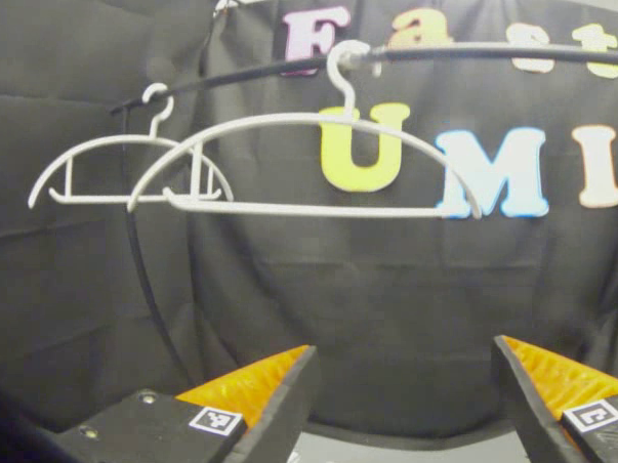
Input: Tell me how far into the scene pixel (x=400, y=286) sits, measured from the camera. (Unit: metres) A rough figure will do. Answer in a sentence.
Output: From the viewpoint of this photo, pixel (x=400, y=286) is 1.03 metres away.
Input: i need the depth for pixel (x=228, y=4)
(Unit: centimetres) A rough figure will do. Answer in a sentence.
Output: Pixel (x=228, y=4) appears at a camera distance of 125 centimetres.
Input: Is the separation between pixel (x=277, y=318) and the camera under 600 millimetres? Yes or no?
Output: No
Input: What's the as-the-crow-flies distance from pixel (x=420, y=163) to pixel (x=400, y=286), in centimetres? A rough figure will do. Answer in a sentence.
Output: distance from pixel (x=420, y=163) to pixel (x=400, y=286) is roughly 47 centimetres
